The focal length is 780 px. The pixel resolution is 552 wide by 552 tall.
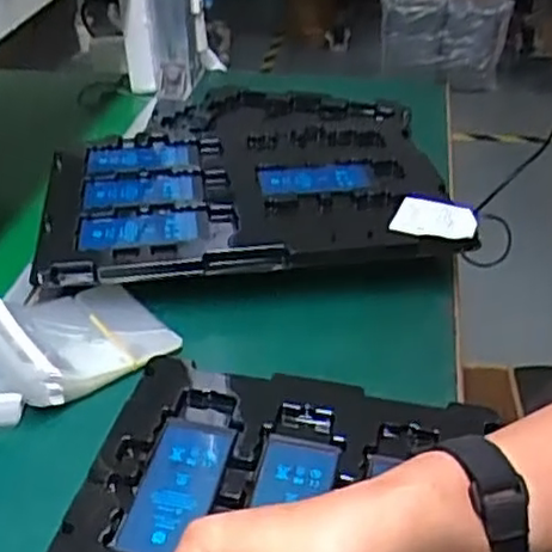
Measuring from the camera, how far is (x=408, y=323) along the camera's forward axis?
571 millimetres

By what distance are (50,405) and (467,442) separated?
0.850 feet

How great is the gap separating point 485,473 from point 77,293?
332mm

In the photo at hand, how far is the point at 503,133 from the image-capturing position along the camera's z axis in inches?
97.60

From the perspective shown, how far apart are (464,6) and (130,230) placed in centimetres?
223.3

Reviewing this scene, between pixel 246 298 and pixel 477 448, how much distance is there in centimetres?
26.2

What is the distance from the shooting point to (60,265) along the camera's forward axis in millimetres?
564

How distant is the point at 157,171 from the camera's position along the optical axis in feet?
2.26

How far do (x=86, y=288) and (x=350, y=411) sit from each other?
214 mm

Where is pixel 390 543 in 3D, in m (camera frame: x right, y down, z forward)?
(0.046, 0.108, 0.318)

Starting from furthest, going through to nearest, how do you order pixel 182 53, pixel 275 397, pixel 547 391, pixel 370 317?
1. pixel 547 391
2. pixel 182 53
3. pixel 370 317
4. pixel 275 397

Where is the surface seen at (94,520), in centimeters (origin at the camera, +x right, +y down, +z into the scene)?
(-9.7, 13.1, 41.5)

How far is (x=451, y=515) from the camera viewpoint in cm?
33.1

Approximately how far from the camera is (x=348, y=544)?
1.036 feet

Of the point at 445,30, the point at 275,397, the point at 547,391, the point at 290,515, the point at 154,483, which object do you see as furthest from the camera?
the point at 445,30

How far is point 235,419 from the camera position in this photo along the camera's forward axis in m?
0.47

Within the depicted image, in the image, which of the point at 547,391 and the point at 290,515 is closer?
the point at 290,515

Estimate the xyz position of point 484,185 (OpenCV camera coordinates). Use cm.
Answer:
(59.2, -25.6, 227.1)

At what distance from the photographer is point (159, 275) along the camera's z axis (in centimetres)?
57.3

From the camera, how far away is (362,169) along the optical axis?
69.4 centimetres

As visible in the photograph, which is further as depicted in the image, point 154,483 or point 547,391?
point 547,391

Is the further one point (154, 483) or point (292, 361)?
point (292, 361)

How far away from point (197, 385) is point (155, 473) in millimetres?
77
